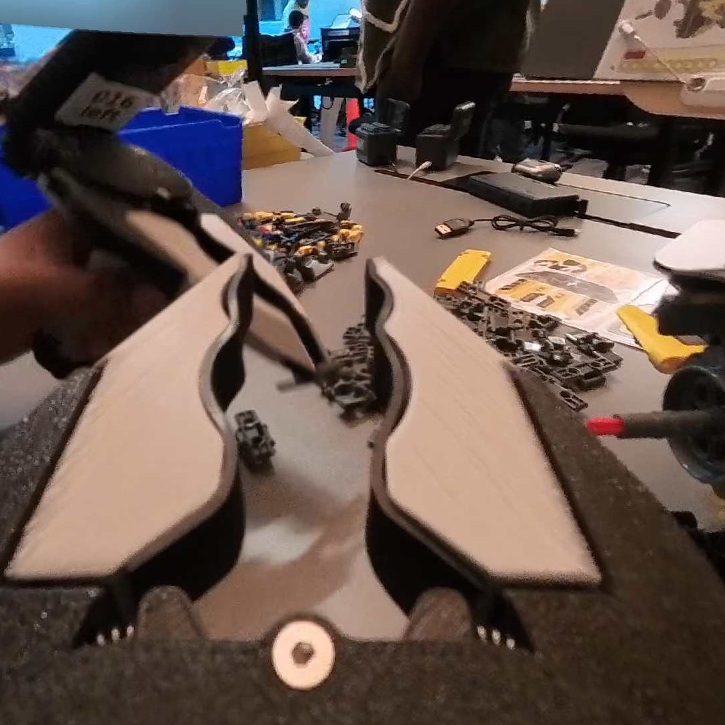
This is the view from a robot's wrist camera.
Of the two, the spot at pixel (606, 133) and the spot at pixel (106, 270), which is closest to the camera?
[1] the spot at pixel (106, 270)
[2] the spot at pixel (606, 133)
[1]
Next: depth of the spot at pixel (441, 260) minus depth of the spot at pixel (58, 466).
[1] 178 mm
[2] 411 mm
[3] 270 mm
[2]
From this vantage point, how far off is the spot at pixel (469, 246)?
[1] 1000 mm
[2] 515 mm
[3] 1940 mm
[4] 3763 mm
[2]
